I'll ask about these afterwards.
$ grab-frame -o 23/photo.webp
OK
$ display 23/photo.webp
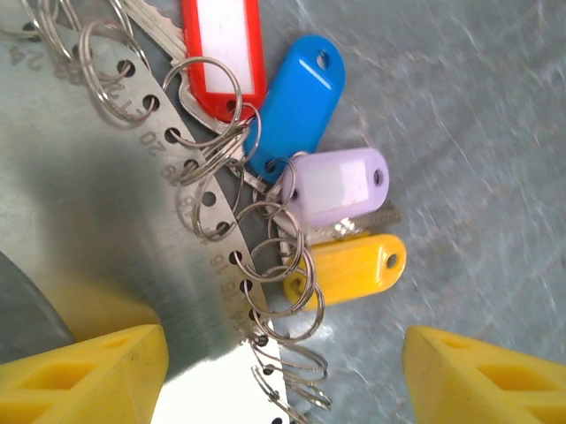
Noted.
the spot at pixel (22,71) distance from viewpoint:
3.1 in
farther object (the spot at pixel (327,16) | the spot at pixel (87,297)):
The spot at pixel (327,16)
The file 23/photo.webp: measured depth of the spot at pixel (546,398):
2.3 in
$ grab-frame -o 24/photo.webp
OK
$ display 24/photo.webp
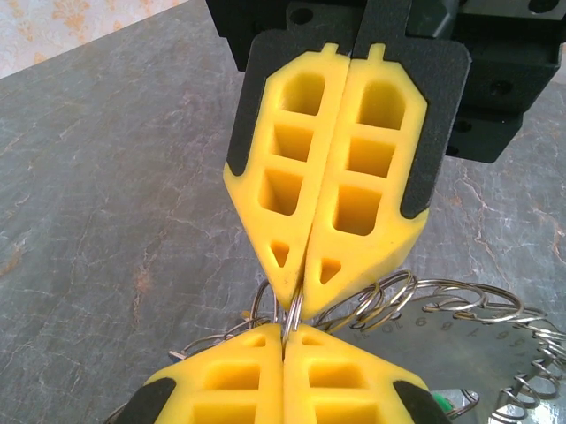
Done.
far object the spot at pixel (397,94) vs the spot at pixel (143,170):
The spot at pixel (143,170)
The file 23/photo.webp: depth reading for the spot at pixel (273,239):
4.2 in
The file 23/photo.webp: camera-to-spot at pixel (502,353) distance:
2.9 in
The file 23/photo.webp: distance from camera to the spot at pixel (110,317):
3.6 in
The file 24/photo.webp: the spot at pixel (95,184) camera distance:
12.4 in
